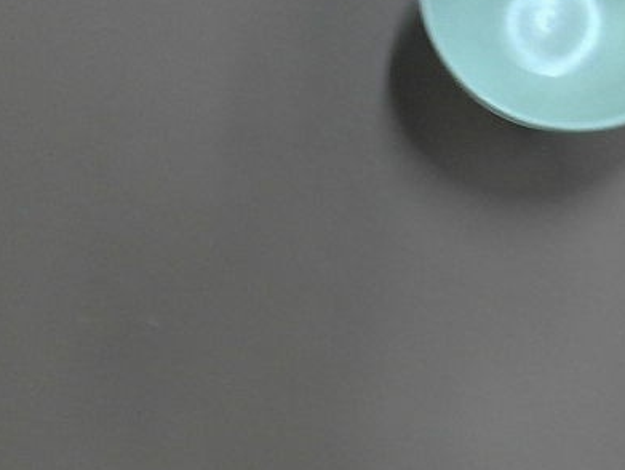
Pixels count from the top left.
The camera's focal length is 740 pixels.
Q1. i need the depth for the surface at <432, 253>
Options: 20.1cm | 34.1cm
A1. 34.1cm

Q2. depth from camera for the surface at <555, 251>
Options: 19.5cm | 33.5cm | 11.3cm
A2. 33.5cm

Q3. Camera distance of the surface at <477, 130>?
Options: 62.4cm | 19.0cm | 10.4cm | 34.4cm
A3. 34.4cm

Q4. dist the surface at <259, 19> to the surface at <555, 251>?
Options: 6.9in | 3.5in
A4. 6.9in

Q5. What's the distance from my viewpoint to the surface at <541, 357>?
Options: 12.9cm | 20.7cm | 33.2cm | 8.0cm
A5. 33.2cm

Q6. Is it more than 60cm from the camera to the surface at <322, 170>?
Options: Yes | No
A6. No

